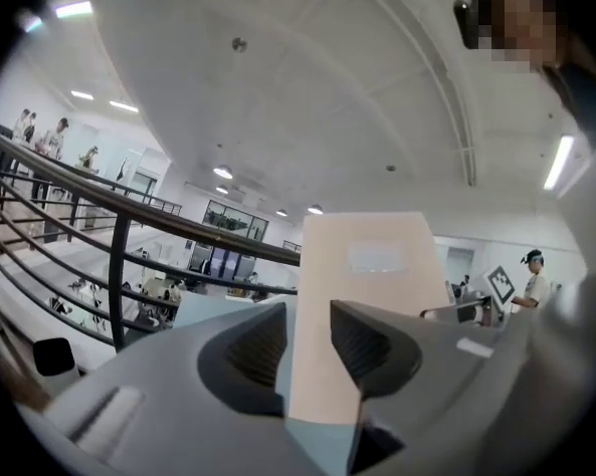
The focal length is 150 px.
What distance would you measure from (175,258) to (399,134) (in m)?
8.56

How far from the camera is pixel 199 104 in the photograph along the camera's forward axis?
7.364ft

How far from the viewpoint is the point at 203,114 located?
2.56 meters

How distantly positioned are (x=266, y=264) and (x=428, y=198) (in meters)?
6.87

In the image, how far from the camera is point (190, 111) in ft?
7.71

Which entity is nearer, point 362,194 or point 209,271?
point 362,194

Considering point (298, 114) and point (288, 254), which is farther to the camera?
point (298, 114)

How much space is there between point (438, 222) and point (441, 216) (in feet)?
0.52

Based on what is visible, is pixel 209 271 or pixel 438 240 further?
pixel 209 271

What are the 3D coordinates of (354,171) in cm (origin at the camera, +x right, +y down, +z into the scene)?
(153.8, -182.7, 374.1)

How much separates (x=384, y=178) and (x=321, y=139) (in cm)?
205.9

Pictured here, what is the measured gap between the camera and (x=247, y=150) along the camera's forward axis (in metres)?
3.77

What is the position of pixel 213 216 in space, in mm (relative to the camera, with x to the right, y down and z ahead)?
(-3748, -927, 6175)

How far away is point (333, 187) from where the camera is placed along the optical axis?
4.75m

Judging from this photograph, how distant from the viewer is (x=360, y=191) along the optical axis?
4.56 m

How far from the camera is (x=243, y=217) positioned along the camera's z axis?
6.86 m

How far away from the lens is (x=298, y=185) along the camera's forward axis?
5.15 meters
